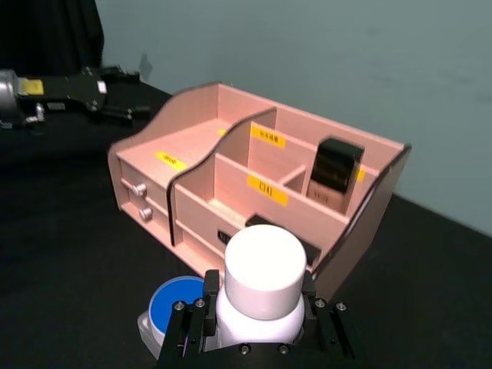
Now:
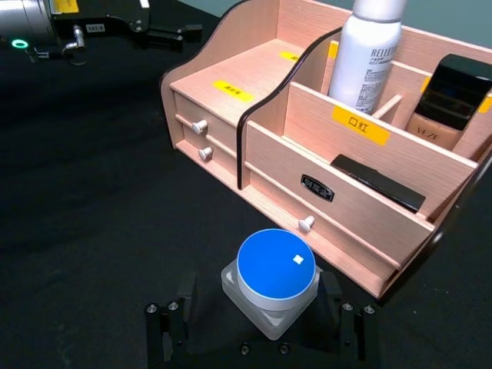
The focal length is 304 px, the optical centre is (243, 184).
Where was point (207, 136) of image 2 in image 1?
[147, 198]
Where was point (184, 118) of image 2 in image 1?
[129, 183]
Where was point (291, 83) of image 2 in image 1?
[216, 155]
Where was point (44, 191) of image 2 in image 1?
out of view
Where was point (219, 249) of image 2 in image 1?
[146, 301]
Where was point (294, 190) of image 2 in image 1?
[215, 245]
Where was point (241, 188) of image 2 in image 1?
[174, 245]
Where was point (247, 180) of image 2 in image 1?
[180, 238]
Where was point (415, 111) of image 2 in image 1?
[312, 179]
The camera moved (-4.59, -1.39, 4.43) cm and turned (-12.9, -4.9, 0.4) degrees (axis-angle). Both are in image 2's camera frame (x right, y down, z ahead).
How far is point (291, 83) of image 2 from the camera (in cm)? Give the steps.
Match in image 1: (216, 155)
Lens distortion: small
With the camera's turn undone = (216, 155) rotated by (12.9, 4.9, -0.4) degrees = (241, 84)
Disparity in x = 241 - 291 = -50 px
Pixels from centre = 241 - 243 = -2 px
Depth = (focal length * move right - pixels from centre * move ahead) / disparity = (304 * (-4.59) - (-2) * 4.43) / (-50) = (-1395.36 - (-8.86)) / (-50) = -1386.5 / (-50) = 27.7 cm
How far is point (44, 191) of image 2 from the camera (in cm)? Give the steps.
Match in image 1: out of view, so can't triangulate
Depth ~ 32.2 cm
